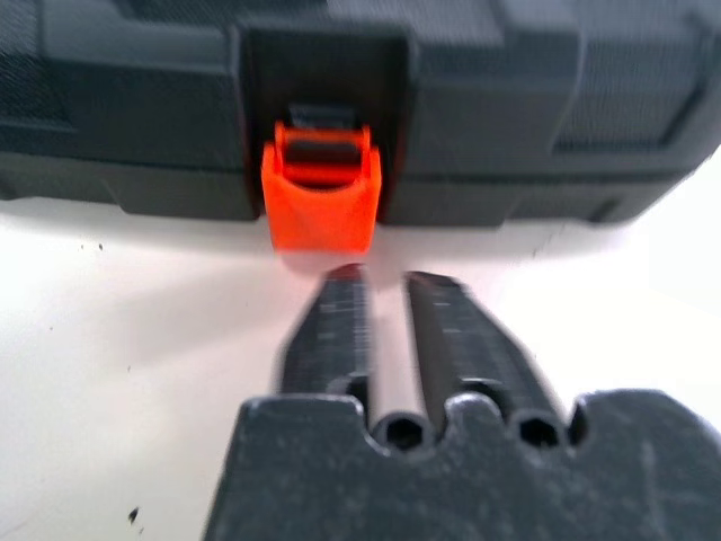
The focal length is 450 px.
The z-distance from the camera to the latch at pixel (322,197) is 100 mm.
The straight-line distance between the latch at pixel (322,197) and point (482,247) is 58 mm.
The real-world distance between point (329,157) and point (504,369) is approximately 61 mm.
The estimated depth of point (687,41) from the camera is 97 mm.
